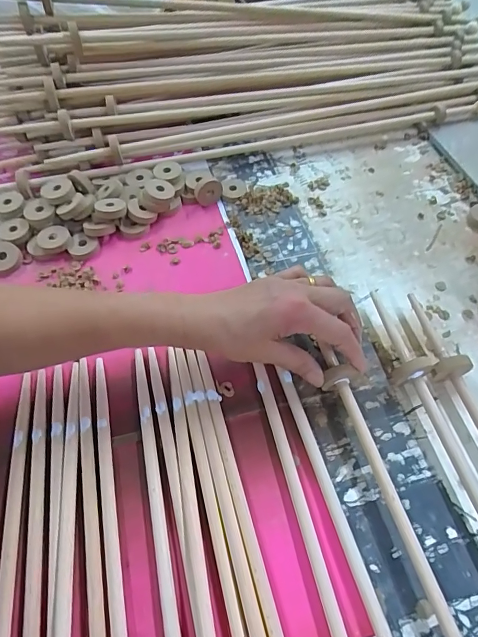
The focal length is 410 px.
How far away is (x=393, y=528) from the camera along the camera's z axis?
1.023 ft

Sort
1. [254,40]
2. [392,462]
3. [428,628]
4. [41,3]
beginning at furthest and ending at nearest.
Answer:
[254,40], [41,3], [392,462], [428,628]

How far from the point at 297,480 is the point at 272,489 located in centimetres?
2.1

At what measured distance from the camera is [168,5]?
51.8 centimetres

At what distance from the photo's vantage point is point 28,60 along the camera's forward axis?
1.723 ft

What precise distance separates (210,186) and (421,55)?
1.198ft

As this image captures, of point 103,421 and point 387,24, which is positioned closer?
point 103,421

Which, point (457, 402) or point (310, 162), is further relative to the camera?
point (310, 162)

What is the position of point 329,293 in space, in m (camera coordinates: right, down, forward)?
(0.076, -0.021, 0.340)

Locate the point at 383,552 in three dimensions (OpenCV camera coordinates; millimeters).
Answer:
(109, 175, 304)

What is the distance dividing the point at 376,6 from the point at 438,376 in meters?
0.552

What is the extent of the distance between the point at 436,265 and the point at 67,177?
43.0 centimetres

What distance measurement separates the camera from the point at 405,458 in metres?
0.341

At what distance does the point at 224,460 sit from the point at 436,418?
0.189 m

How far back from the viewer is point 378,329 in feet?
1.328

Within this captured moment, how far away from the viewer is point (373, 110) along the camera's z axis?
0.555 metres

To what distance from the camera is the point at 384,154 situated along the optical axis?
1.795 feet

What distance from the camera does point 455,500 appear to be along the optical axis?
320 millimetres

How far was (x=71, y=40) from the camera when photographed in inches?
20.21

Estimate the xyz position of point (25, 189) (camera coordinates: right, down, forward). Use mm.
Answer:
(-259, -157, 503)

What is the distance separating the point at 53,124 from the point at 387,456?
1.733 feet

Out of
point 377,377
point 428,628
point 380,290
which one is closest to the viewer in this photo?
point 428,628

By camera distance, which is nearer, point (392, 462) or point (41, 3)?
point (392, 462)
